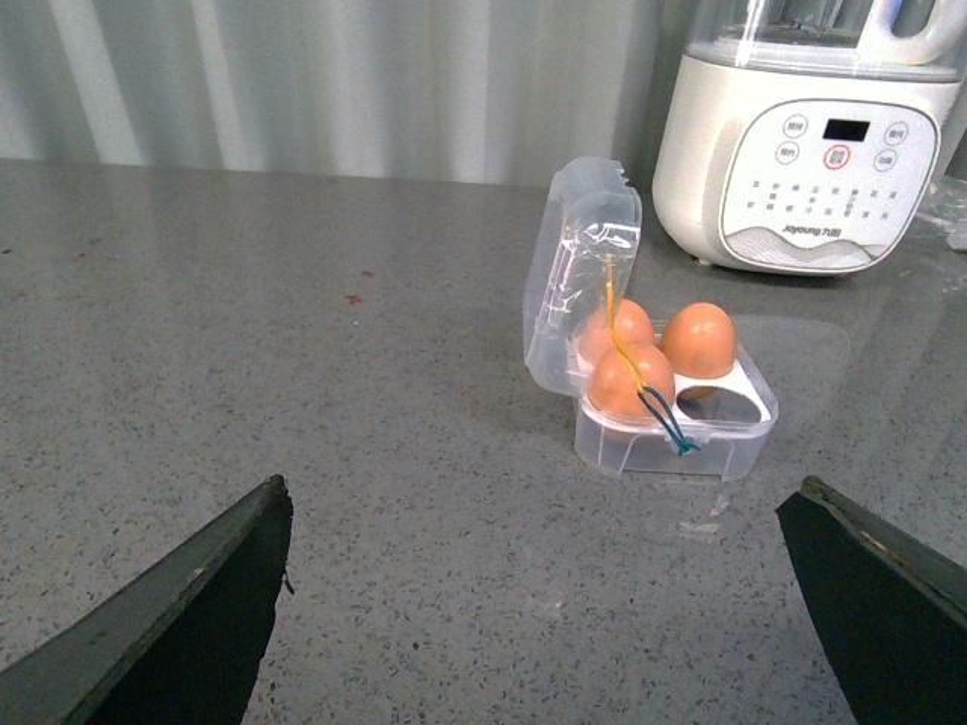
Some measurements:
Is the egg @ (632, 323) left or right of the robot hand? Right.
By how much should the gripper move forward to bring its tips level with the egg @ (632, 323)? 21.7 cm.
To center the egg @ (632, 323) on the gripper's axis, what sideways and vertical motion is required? Right 7.2 cm; down 7.1 cm.
